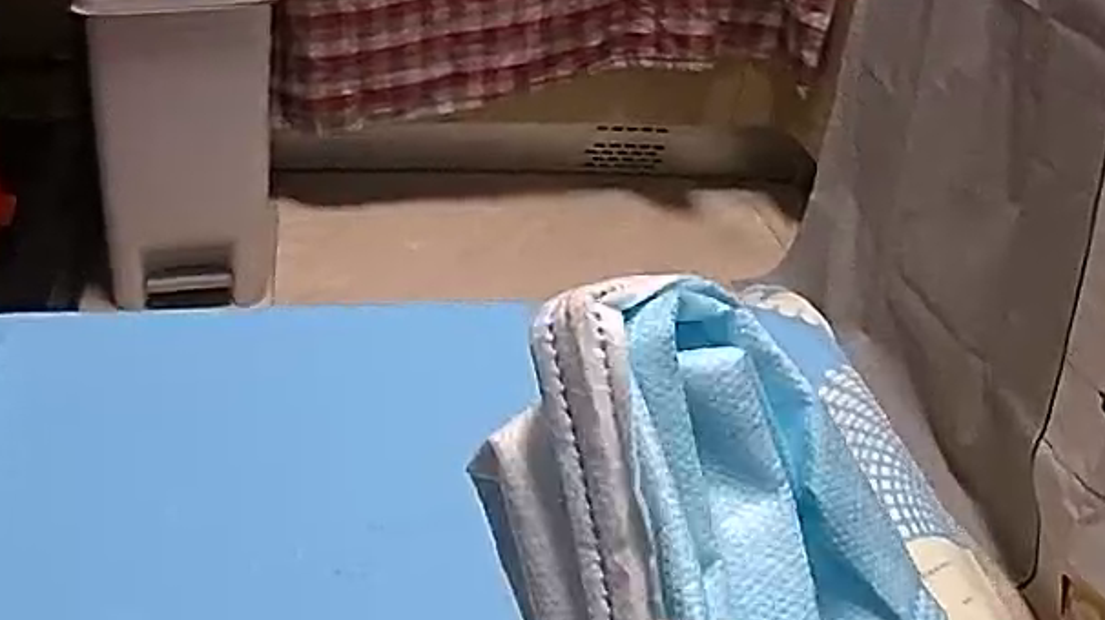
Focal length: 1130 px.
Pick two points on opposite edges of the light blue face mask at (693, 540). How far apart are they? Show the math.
Real size ~ 5.1 cm
Endpoints: (521, 606), (862, 476)
Size in pixels = sqrt((862 - 521)**2 + (606 - 476)**2) = 365 px
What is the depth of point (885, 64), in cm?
109.6
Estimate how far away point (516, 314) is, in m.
0.540
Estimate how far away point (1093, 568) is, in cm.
78.6
